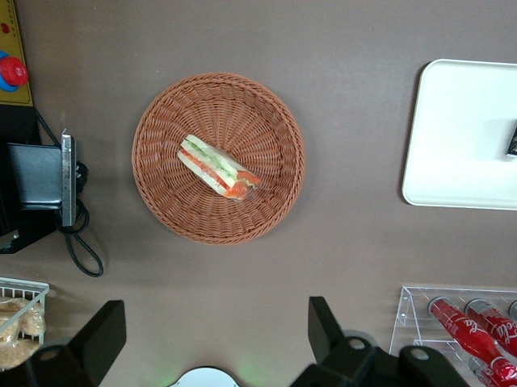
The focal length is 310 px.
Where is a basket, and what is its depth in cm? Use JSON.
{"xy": [221, 108], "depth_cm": 54.8}
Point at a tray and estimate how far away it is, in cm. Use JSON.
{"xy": [458, 165], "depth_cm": 59.6}
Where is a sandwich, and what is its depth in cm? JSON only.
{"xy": [218, 169], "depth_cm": 48.3}
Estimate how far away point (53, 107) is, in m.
0.560
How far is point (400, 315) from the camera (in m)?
0.674
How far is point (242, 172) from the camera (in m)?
0.490
